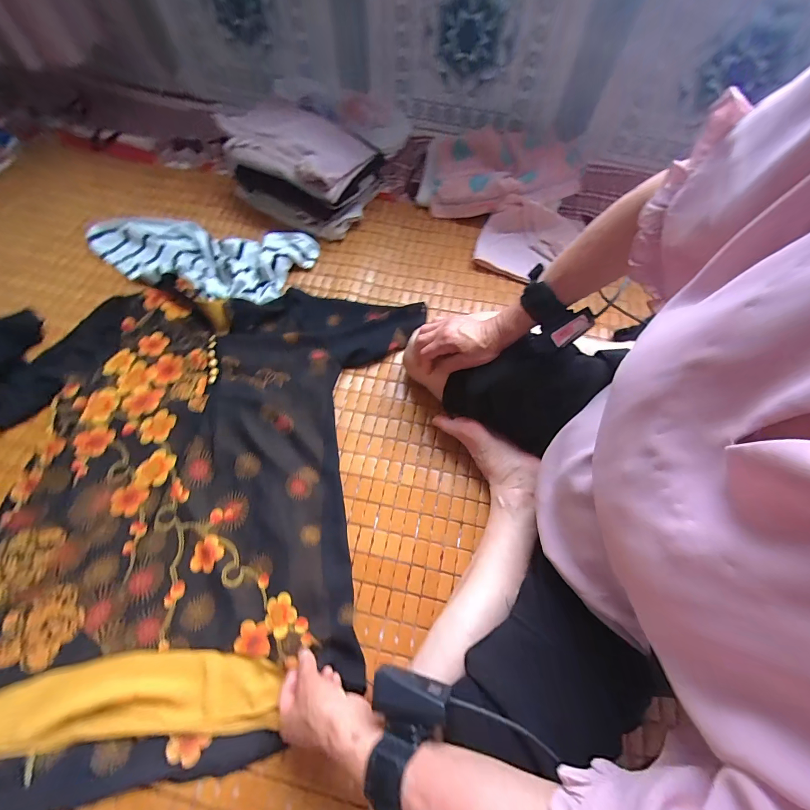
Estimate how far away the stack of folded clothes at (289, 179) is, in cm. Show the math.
Opposite edges: (214, 115), (372, 198)
True size ≈ 38.4 cm
Size in pixels = √((372 − 214)² + (198 − 115)²) = 178 px
Focal length ≈ 350 px
Depth = focal length × true size / size in pixels = 350 × 38.4 / 178 = 75.5 cm
